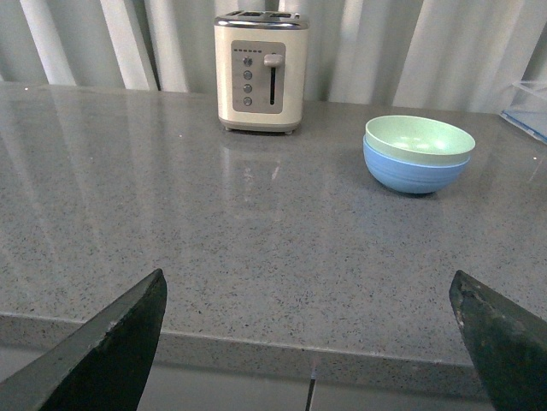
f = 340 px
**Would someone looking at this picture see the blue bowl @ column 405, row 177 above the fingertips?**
Yes.

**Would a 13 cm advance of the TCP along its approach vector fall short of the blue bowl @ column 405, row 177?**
yes

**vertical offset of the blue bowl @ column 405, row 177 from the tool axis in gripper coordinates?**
In the gripper frame, the vertical correction needed to align with the blue bowl @ column 405, row 177 is 10.3 cm down.

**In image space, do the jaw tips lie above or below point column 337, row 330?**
In the photo, the jaw tips are above point column 337, row 330.

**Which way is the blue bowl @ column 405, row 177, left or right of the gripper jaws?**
The lateral correction needed for the blue bowl @ column 405, row 177 is to the right.

